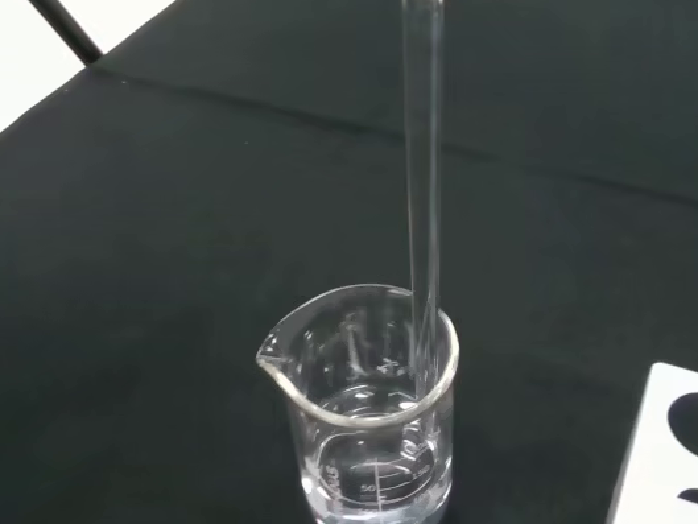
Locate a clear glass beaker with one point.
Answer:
(371, 419)

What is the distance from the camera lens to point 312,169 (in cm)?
53.3

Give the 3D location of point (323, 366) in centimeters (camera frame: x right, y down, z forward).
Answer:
(-1.0, 4.2, 32.6)

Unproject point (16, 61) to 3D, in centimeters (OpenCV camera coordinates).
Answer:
(-28.2, -17.1, 69.3)

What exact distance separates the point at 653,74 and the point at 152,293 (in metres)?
0.390

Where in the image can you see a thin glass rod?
[424,153]

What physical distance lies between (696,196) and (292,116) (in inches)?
10.81

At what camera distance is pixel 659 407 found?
281 mm

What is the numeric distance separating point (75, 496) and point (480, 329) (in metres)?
0.212

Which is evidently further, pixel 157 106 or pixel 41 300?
pixel 157 106

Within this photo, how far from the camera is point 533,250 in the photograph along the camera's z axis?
1.519ft

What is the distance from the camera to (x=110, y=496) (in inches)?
14.43

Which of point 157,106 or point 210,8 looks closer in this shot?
point 157,106

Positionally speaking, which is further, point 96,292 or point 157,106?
point 157,106

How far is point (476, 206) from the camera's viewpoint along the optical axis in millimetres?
495

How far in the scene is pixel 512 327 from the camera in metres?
0.422

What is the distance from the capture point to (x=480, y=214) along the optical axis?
0.489m

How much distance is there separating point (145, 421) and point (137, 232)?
5.67 inches

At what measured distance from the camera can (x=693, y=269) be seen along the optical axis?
44.3 cm
